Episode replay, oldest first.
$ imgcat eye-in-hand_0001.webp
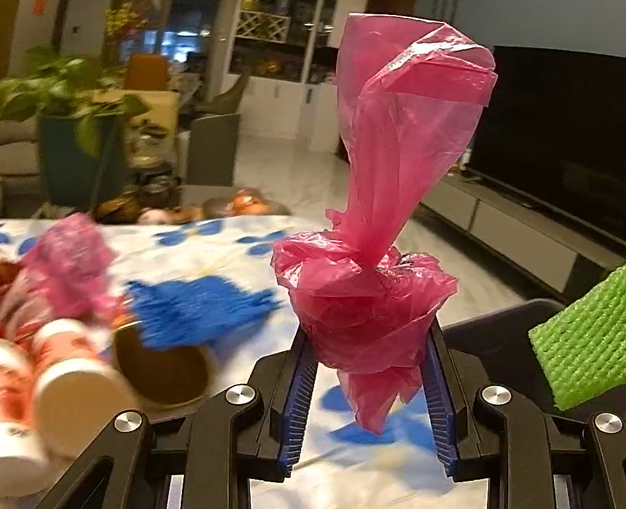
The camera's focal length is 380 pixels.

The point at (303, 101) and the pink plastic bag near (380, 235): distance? 16.8 feet
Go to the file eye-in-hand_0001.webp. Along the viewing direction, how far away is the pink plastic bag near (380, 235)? 0.3 feet
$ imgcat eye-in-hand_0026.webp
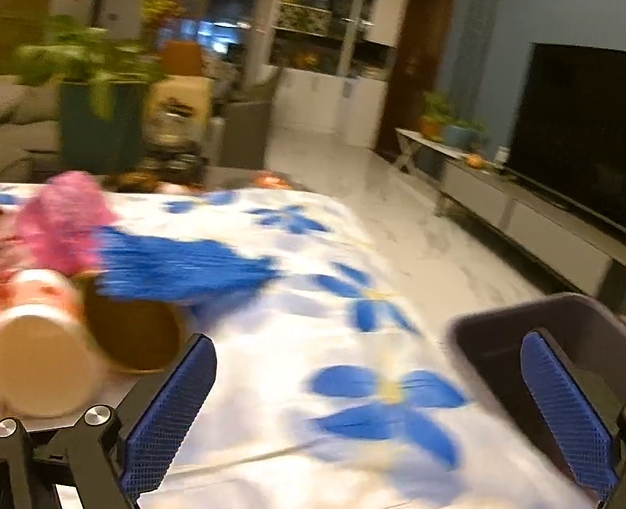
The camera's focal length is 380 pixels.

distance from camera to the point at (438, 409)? 0.7 feet
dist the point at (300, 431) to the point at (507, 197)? 6.2 feet
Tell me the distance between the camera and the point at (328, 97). 15.5 feet
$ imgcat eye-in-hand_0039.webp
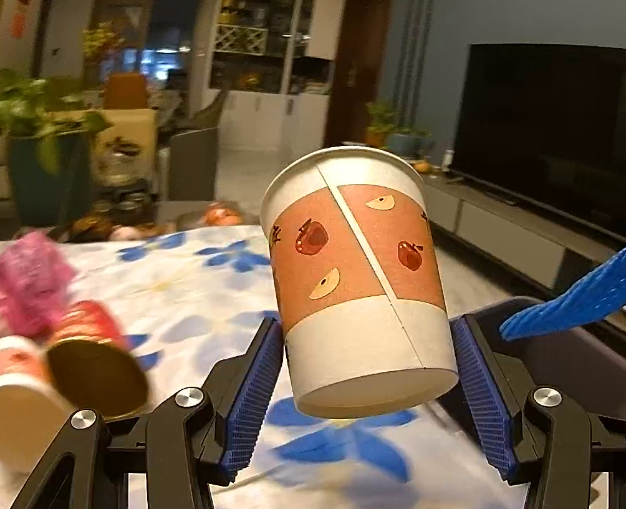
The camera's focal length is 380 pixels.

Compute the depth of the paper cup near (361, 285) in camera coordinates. 0.3 feet
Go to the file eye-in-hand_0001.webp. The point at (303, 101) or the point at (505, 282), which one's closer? the point at (505, 282)
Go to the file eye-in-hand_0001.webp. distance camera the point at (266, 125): 15.8 feet
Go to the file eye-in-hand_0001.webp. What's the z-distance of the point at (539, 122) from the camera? 5.5 feet
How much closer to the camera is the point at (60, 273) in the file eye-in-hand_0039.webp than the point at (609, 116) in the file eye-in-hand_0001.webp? 3.0 feet
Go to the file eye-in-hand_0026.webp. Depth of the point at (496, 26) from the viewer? 7.4 feet
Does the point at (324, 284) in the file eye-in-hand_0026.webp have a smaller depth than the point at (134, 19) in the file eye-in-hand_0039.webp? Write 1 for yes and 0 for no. 1
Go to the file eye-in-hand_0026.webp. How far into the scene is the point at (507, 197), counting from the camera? 5.7 feet
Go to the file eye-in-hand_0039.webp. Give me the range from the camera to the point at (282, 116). 15.8 feet
